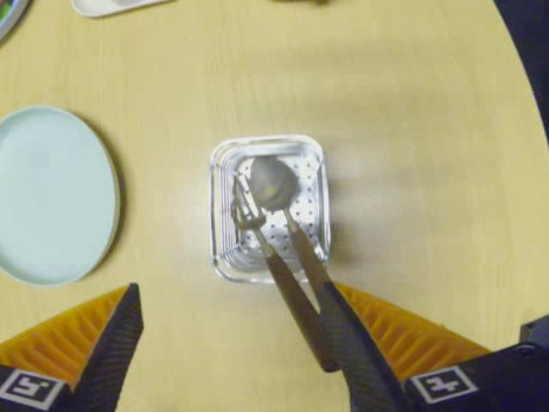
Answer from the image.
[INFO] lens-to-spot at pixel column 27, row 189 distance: 344 millimeters
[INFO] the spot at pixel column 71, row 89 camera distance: 349 millimeters
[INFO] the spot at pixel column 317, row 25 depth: 326 millimeters
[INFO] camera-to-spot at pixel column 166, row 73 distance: 339 millimeters
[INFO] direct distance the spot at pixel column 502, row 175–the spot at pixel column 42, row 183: 451 millimeters
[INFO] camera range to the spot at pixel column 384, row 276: 316 millimeters
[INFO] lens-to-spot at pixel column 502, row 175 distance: 308 millimeters
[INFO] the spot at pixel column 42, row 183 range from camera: 343 millimeters
